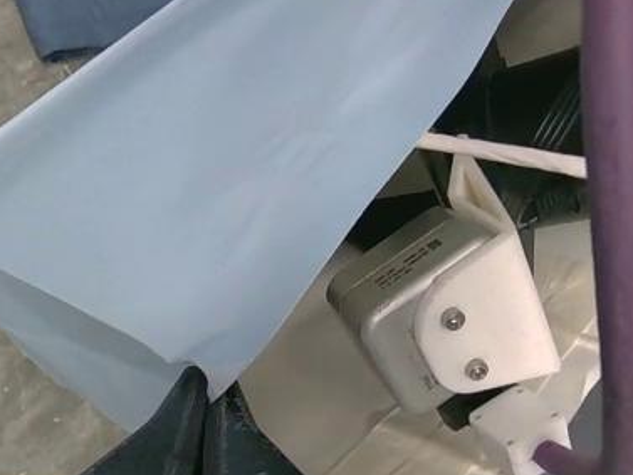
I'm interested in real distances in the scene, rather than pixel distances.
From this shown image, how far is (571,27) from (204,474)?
0.732 feet

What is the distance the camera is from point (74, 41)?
1.379 ft

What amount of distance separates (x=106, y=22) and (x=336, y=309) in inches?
13.31

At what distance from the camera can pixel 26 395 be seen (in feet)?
1.236

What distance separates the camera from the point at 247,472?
0.084 meters

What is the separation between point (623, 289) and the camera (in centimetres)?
9.3

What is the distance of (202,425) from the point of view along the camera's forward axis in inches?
4.07

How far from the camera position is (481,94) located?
225 mm

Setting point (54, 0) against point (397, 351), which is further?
point (54, 0)

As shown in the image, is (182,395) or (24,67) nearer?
(182,395)

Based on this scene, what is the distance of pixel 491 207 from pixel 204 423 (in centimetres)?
10.7

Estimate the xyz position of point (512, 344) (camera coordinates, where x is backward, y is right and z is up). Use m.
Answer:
(-0.175, 0.050, -0.028)

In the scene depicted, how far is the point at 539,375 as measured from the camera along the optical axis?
181mm

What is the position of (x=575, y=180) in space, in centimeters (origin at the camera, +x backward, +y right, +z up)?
(-21.3, 7.8, 1.7)

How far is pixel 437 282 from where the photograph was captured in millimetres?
164

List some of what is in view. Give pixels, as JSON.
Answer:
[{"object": "pale paper bag", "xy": [209, 151]}]

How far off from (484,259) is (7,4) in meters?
0.381

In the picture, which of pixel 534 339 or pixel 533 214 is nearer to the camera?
pixel 534 339
